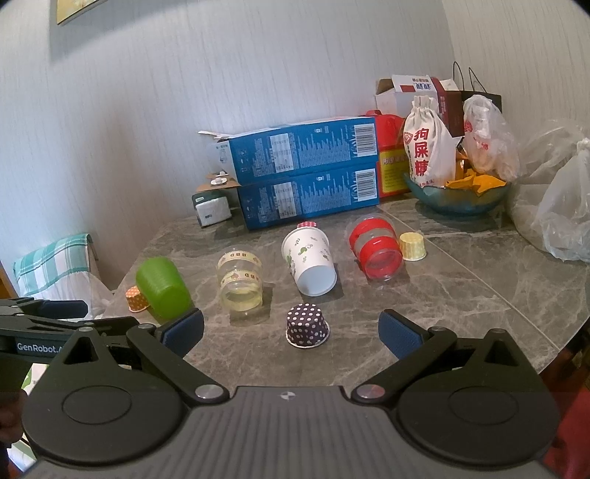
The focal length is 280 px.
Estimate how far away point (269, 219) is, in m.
0.596
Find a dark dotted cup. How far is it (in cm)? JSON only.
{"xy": [308, 330], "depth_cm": 27.5}
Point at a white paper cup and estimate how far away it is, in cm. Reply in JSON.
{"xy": [306, 247], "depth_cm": 35.9}
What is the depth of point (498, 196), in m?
0.394
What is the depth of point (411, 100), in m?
0.656
